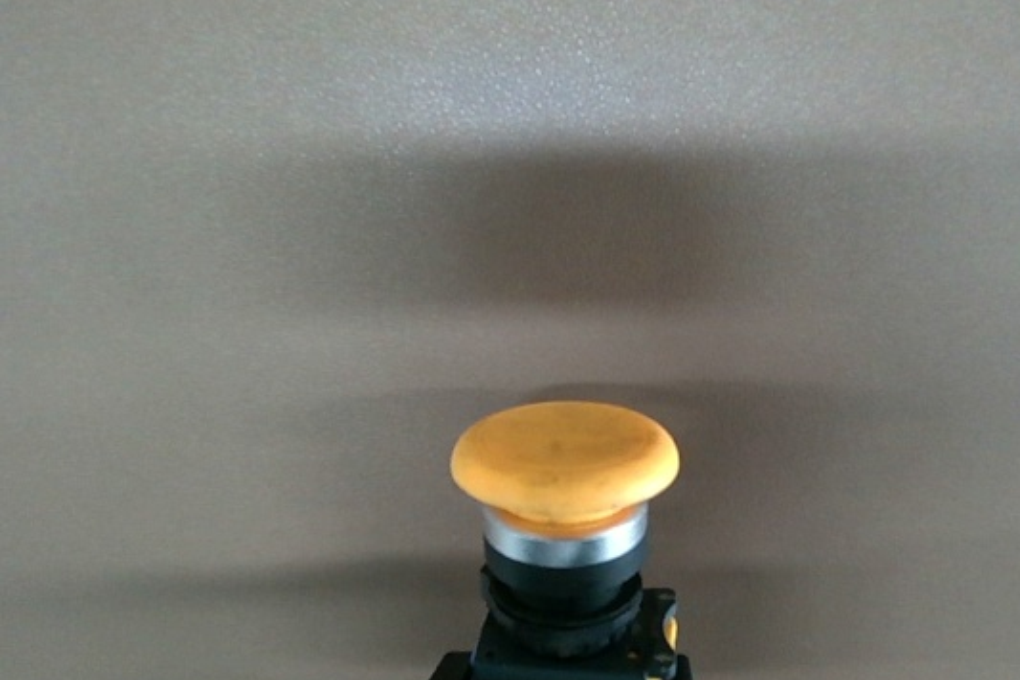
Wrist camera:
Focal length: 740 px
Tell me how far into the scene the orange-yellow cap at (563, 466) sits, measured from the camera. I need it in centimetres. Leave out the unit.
12.4
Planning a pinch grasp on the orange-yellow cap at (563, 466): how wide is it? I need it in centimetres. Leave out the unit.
3.9
